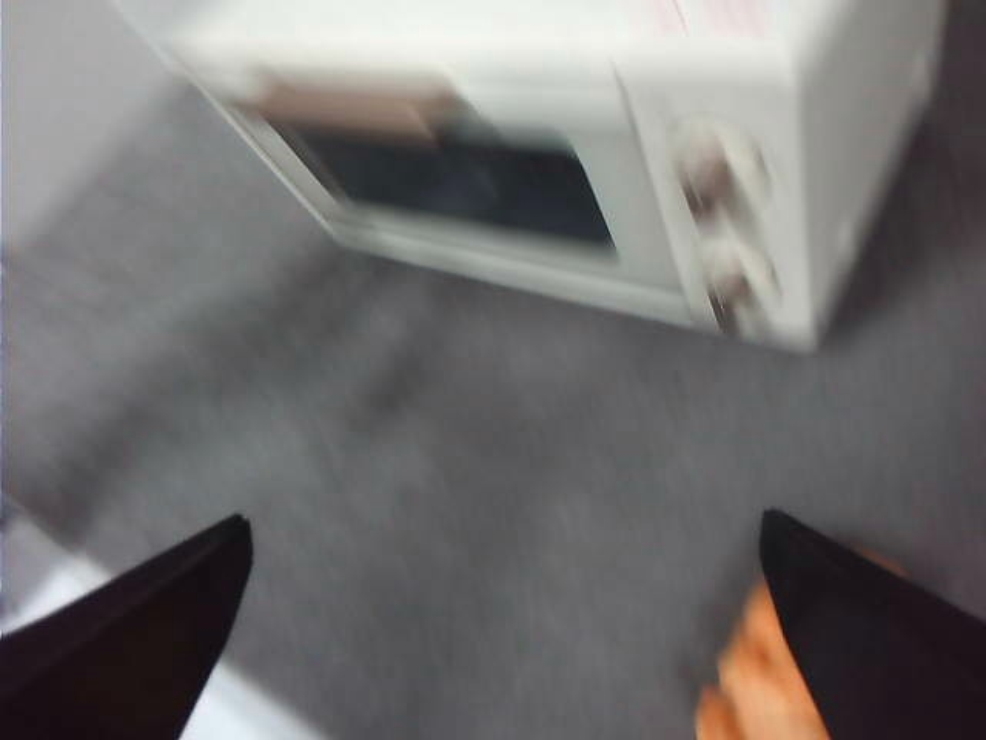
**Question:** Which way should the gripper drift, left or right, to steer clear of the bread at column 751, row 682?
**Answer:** left

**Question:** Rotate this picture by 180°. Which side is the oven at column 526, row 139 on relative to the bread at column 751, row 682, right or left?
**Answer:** right

